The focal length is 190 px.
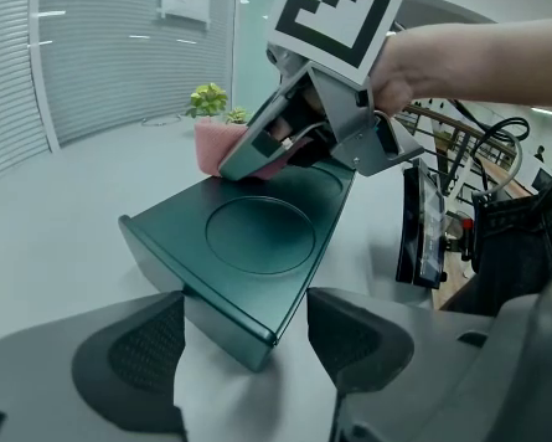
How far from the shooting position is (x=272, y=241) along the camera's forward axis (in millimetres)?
125

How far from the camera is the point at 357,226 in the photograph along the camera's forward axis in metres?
0.267

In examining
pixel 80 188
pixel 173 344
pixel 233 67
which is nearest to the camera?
pixel 173 344

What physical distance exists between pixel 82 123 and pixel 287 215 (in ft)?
2.694

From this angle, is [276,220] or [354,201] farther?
[354,201]

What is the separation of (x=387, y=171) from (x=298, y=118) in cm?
44.3

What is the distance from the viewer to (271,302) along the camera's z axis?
0.298 ft

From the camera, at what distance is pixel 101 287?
13.2cm

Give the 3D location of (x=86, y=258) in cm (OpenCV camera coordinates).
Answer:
(-21.0, 5.0, 14.7)

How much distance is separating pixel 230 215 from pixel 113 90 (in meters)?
0.821

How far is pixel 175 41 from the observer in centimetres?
56.0

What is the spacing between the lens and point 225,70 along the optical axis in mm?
920

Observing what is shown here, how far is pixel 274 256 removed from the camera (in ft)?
0.377

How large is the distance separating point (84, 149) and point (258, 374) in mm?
678

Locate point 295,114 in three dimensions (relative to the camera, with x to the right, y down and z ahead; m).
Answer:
(0.016, -0.073, 0.119)

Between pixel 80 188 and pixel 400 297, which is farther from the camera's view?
pixel 80 188

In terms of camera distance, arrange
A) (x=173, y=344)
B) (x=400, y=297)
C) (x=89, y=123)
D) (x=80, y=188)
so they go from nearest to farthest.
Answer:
1. (x=173, y=344)
2. (x=400, y=297)
3. (x=80, y=188)
4. (x=89, y=123)

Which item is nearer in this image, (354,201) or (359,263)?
(359,263)

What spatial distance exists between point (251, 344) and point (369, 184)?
0.389 meters

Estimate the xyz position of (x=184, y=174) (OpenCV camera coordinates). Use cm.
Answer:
(-17.0, -8.6, 31.4)

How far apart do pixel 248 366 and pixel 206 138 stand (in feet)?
0.614

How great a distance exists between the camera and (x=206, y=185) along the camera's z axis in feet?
0.537

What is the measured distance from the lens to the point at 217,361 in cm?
11.7
